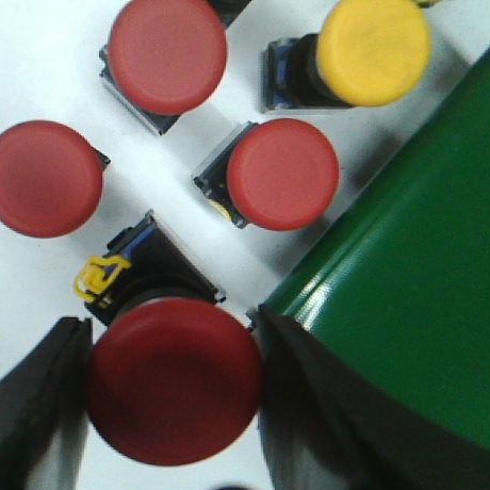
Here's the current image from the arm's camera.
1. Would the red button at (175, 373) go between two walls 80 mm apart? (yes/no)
yes
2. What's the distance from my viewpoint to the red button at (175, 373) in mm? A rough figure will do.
109 mm
